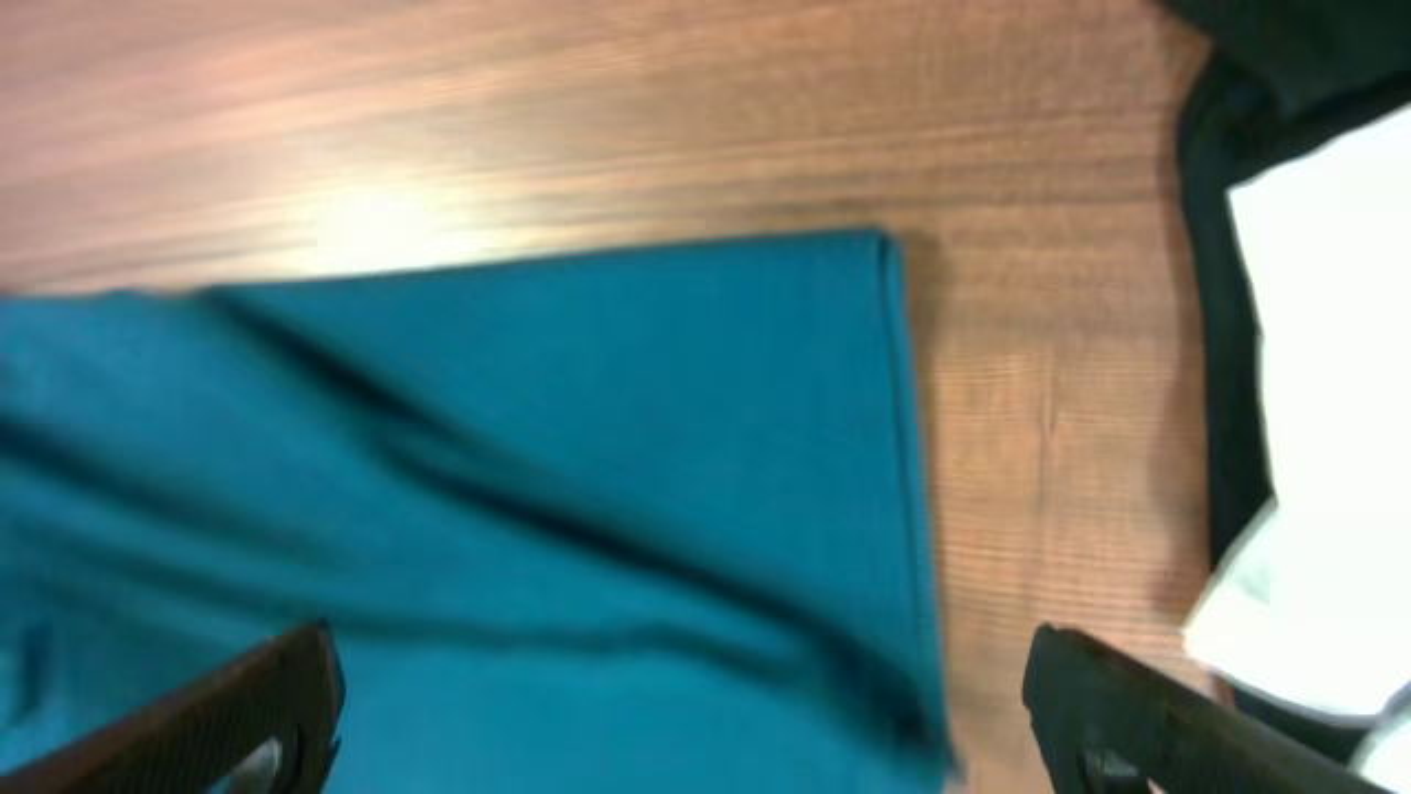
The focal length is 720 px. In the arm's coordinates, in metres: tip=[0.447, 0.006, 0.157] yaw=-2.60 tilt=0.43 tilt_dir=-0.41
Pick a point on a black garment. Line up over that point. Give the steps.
Black garment: at (1306, 76)
Spot straight below the gripper: (822, 454)
Error right in the image ~ 0.132 m
Error up in the image ~ 0.114 m
Image right, in the arm's axes = (cos(yaw), sin(yaw)) = (cos(-2.60), sin(-2.60)) = (-0.857, -0.516)
Image up, in the arm's axes = (-sin(yaw), cos(yaw)) = (0.516, -0.857)
Move = error right * image right + error up * image up = 0.132 * (-0.857, -0.516) + 0.114 * (0.516, -0.857) = (-0.054, -0.166) m
Goal = tip + move = (0.447, 0.006) + (-0.054, -0.166) = (0.393, -0.160) m
Length of the move = sqrt((-0.054)**2 + (-0.166)**2) = 0.175 m
Lined up already (within 0.02 m)? 0.175 >= 0.02, so no
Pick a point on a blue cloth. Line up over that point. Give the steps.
Blue cloth: at (556, 466)
Spot straight below the gripper: (822, 454)
Error right in the image ~ -0.105 m
Error up in the image ~ -0.010 m
Image right, in the arm's axes = (cos(yaw), sin(yaw)) = (cos(-2.60), sin(-2.60)) = (-0.857, -0.516)
Image up, in the arm's axes = (-sin(yaw), cos(yaw)) = (0.516, -0.857)
Move = error right * image right + error up * image up = -0.105 * (-0.857, -0.516) + (-0.010) * (0.516, -0.857) = (0.085, 0.063) m
Goal = tip + move = (0.447, 0.006) + (0.085, 0.063) = (0.532, 0.069) m
Length of the move = sqrt(0.085**2 + 0.063**2) = 0.106 m
Lined up already (within 0.02 m)? 0.106 >= 0.02, so no
